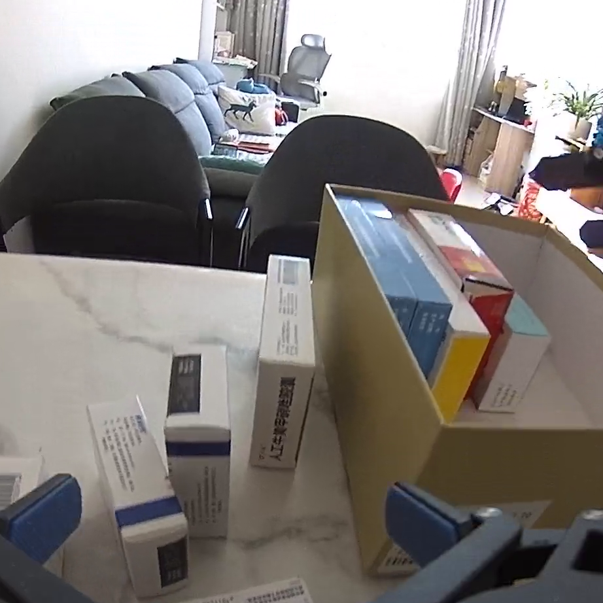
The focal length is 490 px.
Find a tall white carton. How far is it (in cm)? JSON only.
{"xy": [283, 369], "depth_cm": 24.5}
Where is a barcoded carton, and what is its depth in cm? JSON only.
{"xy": [7, 481], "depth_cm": 19.2}
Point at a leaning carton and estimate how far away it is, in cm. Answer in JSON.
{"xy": [141, 487], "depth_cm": 20.3}
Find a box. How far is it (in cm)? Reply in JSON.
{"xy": [558, 448], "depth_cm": 16.9}
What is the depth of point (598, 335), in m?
0.328
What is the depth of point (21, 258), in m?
0.480
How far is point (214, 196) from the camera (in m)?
1.154
